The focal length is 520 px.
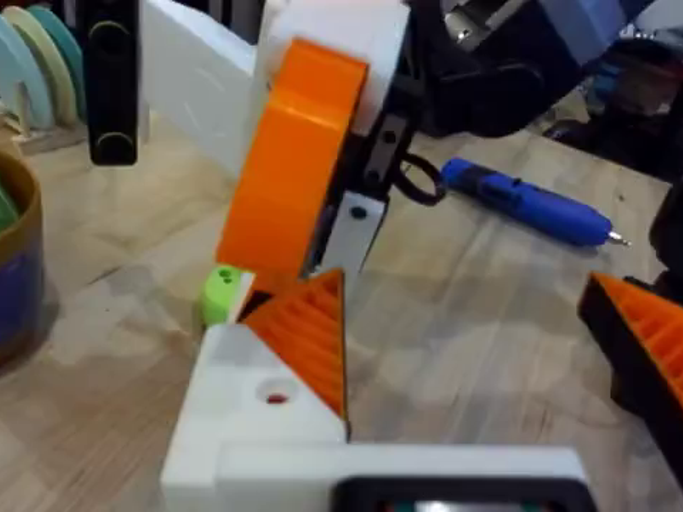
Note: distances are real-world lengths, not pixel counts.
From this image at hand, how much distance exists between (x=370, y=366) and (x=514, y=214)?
32.7 cm

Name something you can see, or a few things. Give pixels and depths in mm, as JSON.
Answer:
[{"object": "orange wedge", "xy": [299, 158], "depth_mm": 112}, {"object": "screwdriver", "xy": [527, 201], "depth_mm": 600}, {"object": "white block", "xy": [336, 30], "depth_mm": 122}]

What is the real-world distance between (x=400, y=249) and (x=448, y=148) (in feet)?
1.01

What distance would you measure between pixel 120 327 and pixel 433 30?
0.911 ft

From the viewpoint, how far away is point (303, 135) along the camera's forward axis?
112mm

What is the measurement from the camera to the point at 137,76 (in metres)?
0.27

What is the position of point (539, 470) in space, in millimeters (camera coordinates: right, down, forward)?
(45, 48, 116)

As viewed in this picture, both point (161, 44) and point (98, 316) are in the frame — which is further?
point (98, 316)

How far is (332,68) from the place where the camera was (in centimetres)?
11.8

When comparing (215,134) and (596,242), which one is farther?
(596,242)

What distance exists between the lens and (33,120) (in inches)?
20.07

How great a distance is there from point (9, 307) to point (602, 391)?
0.42m

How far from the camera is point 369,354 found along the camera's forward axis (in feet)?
1.28

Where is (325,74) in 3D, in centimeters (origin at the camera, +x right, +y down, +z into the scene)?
(-0.4, -4.1, 11.7)

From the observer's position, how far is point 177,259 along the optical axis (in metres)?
0.43

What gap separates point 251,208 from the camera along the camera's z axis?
11.3 centimetres

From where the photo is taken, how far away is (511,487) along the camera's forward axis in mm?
112

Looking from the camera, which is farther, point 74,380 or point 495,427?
point 495,427
